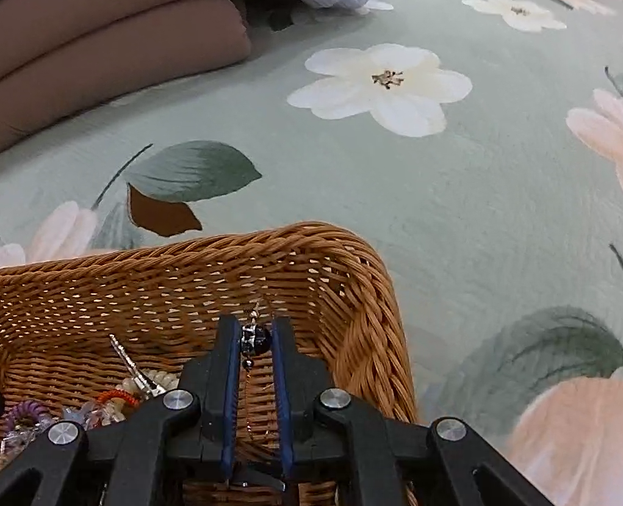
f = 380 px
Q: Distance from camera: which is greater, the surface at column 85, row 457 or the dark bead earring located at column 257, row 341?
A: the dark bead earring located at column 257, row 341
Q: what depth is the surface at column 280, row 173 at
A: 0.292 m
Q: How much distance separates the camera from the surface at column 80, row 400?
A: 0.181 m
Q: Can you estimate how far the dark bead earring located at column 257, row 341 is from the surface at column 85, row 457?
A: 0.071 m
